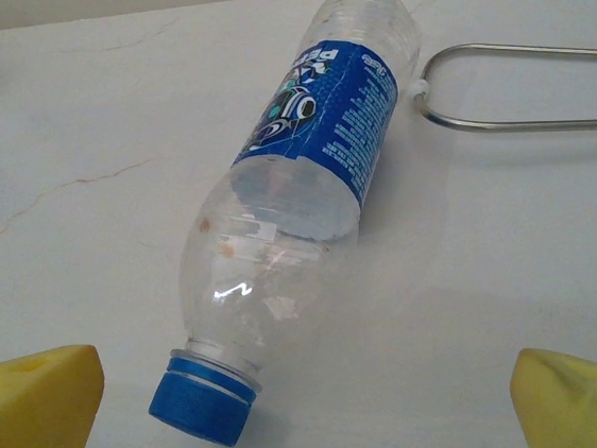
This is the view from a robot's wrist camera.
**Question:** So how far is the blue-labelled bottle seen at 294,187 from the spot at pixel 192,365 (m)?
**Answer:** It comes to 0.069m.

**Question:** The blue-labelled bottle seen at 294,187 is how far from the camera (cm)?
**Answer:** Roughly 15.3cm from the viewpoint.

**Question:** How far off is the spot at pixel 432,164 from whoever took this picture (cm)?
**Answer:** Around 21.6cm.

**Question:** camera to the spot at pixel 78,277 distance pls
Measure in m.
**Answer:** Around 0.213m.

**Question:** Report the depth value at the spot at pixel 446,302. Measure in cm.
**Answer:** Somewhere near 17.0cm.

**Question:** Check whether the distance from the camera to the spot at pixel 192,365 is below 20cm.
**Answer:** Yes

